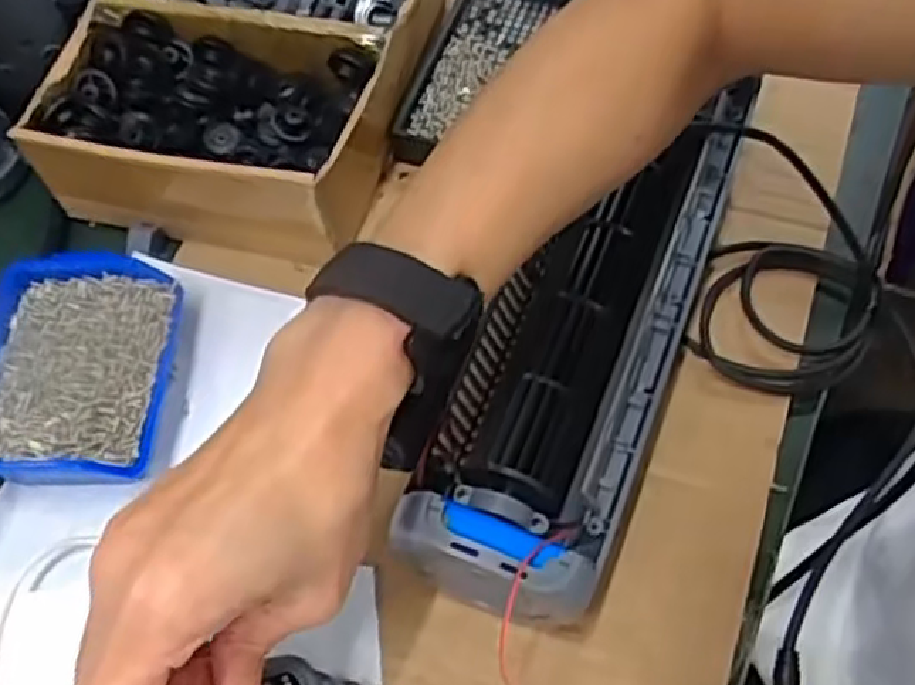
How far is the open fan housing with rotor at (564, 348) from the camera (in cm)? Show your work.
Endpoints: (688, 130), (521, 619)
Physical size ≈ 24.1 cm
Apparent size = sqrt((688 - 521)^2 + (619 - 130)^2) = 517 px
Focal length ≈ 940 px
Depth = focal length * physical size / apparent size = 940 * 24.1 / 517 = 43.8 cm
